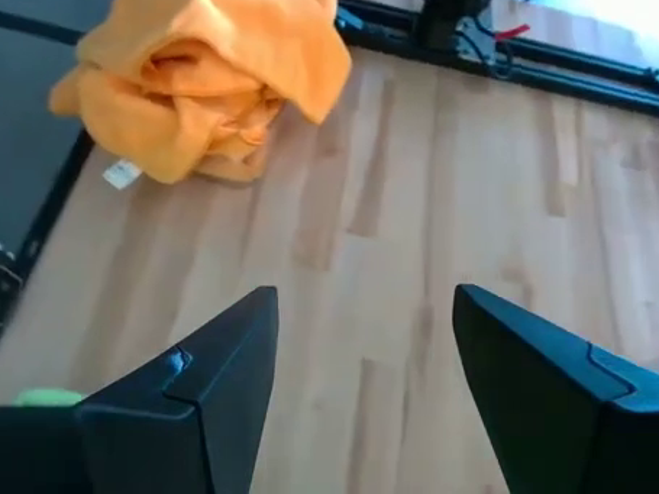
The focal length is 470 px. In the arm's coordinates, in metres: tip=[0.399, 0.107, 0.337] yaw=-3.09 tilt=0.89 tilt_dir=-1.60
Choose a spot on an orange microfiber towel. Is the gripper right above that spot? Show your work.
Orange microfiber towel: pixel (215, 44)
Going straight down, the gripper lands at: (305, 451)
Error right in the picture ≈ -0.093 m
Error up in the picture ≈ 0.295 m
Picture right, in the arm's axes = (cos(yaw), sin(yaw)) = (cos(-3.09), sin(-3.09)) = (-0.999, -0.052)
Picture up, in the arm's axes = (-sin(yaw), cos(yaw)) = (0.052, -0.999)
Move = error right * picture right + error up * picture up = -0.093 * (-0.999, -0.052) + 0.295 * (0.052, -0.999) = (0.108, -0.290) m
Target = tip + move = (0.399, 0.107) + (0.108, -0.290) = (0.507, -0.183) m
Distance to move = sqrt(0.108^2 + (-0.290)^2) = 0.309 m
Lined up (within 0.02 m)? 0.309 >= 0.02, so no
